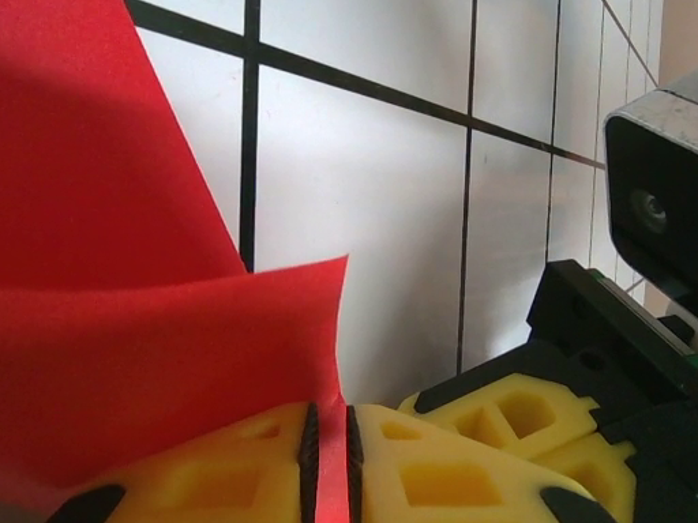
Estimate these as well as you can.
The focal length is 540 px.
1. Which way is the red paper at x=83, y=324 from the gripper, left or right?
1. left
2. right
1
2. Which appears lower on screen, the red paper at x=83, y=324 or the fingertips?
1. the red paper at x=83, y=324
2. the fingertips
2
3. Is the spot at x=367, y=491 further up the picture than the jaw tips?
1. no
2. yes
1
